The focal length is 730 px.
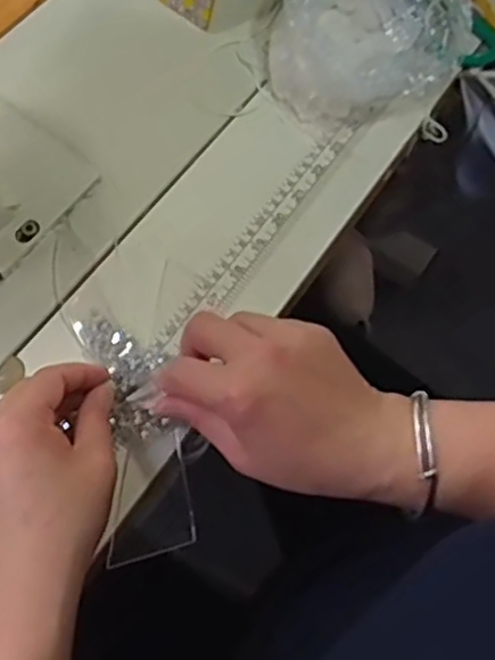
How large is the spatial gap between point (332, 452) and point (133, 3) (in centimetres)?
37.5

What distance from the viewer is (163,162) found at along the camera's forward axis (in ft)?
1.666

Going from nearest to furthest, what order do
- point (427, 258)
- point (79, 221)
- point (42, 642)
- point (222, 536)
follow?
point (42, 642)
point (79, 221)
point (222, 536)
point (427, 258)

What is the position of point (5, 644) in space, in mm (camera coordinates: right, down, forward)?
(-108, 135, 337)

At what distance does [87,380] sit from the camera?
16.11 inches

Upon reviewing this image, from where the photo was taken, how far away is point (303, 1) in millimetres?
483

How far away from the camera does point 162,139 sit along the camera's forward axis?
515 millimetres

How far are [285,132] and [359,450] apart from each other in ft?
0.839

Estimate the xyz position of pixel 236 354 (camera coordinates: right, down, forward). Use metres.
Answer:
(-0.007, 0.011, 0.381)

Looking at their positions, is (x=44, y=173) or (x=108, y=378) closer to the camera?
(x=108, y=378)

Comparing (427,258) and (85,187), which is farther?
(427,258)

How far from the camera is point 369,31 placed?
543 mm

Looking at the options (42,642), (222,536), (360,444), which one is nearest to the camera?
(42,642)

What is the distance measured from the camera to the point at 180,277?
475mm

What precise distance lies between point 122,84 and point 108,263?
150 millimetres

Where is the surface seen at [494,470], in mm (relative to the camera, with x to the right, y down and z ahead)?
(117, 64, 392)

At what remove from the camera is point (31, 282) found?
0.463 m

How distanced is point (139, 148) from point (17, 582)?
296 millimetres

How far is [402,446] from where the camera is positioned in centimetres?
38.4

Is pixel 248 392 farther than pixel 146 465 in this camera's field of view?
No

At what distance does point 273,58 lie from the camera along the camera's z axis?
52.7cm

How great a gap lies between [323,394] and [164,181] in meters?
0.206

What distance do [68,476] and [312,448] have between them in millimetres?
119
